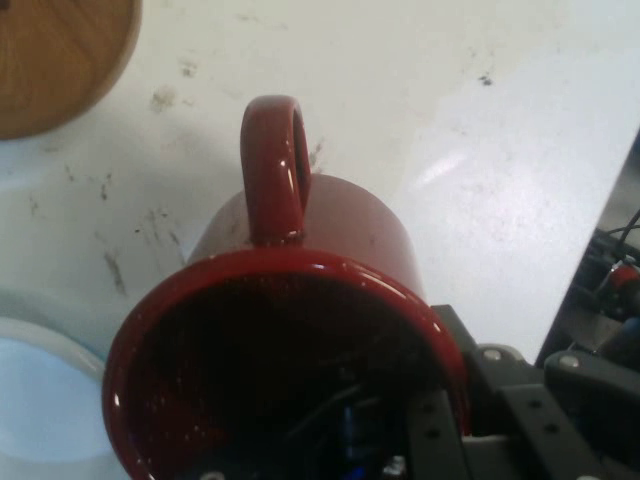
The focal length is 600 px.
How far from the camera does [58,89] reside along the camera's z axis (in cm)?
29.3

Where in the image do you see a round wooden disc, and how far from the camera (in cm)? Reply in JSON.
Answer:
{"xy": [49, 59], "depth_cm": 29.2}

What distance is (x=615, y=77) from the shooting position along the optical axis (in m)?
0.33

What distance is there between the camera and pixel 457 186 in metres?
0.33

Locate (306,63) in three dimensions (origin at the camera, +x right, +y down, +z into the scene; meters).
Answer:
(-0.007, -0.091, 0.314)

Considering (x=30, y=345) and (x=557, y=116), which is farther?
(x=557, y=116)

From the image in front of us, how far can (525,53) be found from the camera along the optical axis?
0.32 meters

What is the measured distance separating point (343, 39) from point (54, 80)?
14.4cm

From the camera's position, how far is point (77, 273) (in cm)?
31.2

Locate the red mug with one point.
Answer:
(331,234)

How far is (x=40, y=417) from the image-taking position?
1.022 feet

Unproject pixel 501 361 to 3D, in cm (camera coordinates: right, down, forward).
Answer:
(4.0, 2.7, 13.5)

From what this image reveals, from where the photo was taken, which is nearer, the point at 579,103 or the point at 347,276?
the point at 347,276

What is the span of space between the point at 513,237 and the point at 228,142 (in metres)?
0.16

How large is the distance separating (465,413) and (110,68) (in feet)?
0.79

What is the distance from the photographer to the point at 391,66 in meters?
0.32

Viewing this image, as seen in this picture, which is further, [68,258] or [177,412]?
[68,258]

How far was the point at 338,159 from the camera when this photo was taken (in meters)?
0.32

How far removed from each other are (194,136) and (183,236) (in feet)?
0.17
